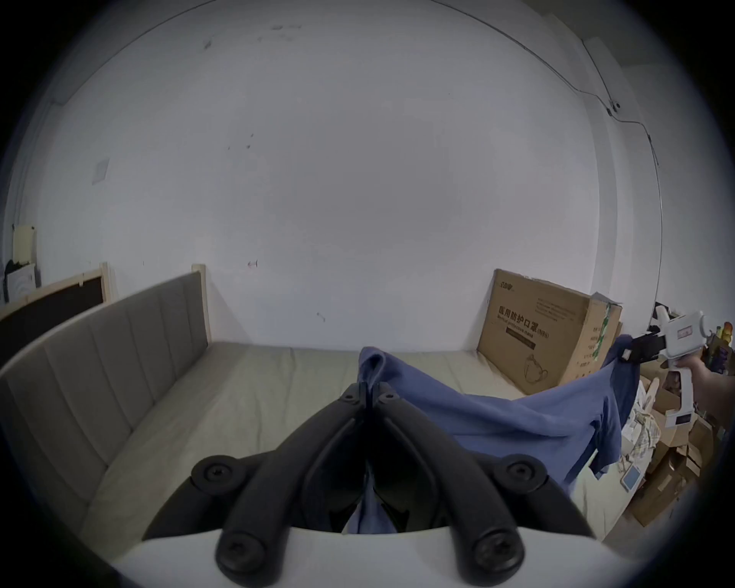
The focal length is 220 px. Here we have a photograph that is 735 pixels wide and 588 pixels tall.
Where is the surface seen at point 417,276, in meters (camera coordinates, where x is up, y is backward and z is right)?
(0.088, -1.040, 0.243)

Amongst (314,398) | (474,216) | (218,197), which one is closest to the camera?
(314,398)

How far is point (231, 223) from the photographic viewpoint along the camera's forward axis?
827 millimetres

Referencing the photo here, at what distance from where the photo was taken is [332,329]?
1034 mm

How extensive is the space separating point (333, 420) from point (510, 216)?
1374 millimetres

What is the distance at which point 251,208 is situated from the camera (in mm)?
829

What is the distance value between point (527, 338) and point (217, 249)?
1509 mm

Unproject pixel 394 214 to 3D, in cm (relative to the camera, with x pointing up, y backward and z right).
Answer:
(36.6, -94.3, 12.3)

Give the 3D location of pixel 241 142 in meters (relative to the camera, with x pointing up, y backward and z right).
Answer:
(0.703, -0.731, -0.581)

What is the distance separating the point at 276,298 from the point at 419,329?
73.1 cm

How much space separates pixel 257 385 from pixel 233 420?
19.4 centimetres

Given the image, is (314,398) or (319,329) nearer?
(314,398)

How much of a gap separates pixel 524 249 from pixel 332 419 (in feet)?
4.82

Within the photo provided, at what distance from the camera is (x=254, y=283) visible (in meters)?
0.92

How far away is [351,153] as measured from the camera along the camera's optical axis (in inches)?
33.02

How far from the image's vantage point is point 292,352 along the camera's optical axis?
0.97 m

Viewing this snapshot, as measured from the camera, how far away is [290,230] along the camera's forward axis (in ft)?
2.91

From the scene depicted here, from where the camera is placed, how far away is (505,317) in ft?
3.32

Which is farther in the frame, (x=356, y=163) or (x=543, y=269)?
(x=543, y=269)

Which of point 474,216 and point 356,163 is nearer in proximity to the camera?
point 356,163

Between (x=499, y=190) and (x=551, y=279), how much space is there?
2.645 feet

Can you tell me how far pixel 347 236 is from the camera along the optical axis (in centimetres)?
93.6

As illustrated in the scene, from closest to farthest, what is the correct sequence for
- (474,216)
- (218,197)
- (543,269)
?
(218,197)
(474,216)
(543,269)
